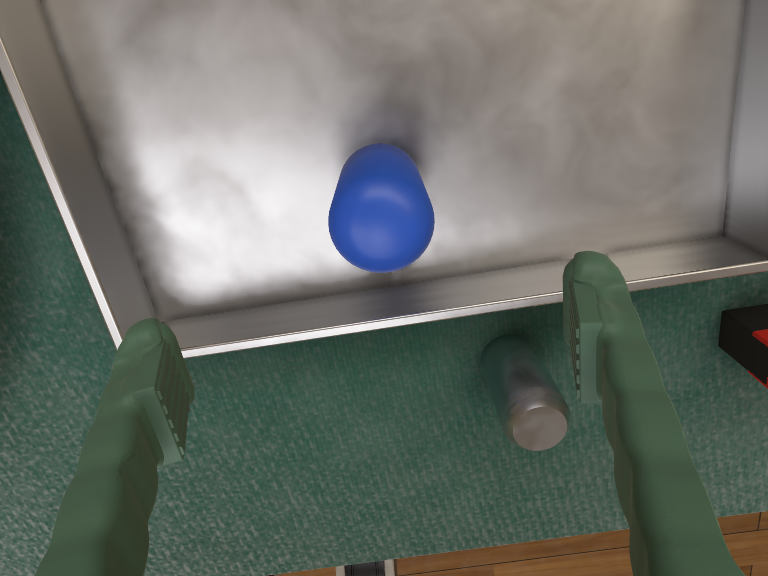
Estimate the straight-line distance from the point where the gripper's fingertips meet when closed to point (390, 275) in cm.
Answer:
20.0

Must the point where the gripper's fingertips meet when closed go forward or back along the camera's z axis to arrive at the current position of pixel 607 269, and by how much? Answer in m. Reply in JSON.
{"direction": "back", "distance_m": 0.022}

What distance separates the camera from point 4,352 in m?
0.401

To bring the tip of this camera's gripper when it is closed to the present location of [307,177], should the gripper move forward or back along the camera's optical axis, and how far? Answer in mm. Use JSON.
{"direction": "forward", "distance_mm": 170}

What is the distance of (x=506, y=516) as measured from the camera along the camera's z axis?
1.561ft

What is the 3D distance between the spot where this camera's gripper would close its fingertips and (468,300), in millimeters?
172

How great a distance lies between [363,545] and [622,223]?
1.172 feet

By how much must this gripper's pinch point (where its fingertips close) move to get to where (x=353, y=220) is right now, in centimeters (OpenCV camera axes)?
(-1.0, -4.6, 7.9)

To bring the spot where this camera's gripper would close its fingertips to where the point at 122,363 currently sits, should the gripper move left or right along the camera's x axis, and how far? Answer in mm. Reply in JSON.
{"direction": "left", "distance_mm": 73}

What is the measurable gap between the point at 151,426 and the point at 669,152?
0.343 meters

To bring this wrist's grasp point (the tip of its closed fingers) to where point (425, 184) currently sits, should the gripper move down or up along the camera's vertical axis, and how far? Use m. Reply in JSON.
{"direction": "up", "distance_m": 0.082}

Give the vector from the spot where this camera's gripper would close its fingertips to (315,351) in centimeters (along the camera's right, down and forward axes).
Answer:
(-4.8, 3.5, 22.9)

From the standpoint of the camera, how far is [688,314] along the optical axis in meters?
0.398

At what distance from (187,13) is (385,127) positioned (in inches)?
5.19

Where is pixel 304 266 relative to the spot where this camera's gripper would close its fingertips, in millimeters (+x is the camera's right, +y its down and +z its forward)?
(-51, -28, 195)

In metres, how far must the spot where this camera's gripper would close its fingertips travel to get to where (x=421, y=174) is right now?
0.194

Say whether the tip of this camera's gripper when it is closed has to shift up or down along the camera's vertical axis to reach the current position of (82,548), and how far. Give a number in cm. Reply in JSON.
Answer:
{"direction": "down", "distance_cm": 3.3}

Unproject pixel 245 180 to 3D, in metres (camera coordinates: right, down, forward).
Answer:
(-0.091, -0.070, 0.347)

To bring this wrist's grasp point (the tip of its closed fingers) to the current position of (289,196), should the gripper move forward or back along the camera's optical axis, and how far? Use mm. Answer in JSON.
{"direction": "forward", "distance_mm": 175}

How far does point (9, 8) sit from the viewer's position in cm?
27.7
